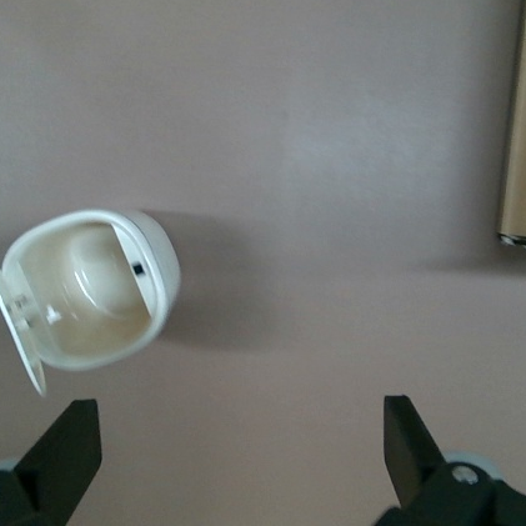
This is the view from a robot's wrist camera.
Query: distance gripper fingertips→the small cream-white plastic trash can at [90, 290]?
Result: 38.8 cm, roughly.
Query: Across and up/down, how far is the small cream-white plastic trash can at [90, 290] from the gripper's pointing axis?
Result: It's 18.5 cm to the left and 5.6 cm down.
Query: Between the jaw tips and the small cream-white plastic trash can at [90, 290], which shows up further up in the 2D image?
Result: The small cream-white plastic trash can at [90, 290] is further up in the 2D image.
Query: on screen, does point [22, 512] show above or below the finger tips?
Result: In the camera image, point [22, 512] is below the finger tips.
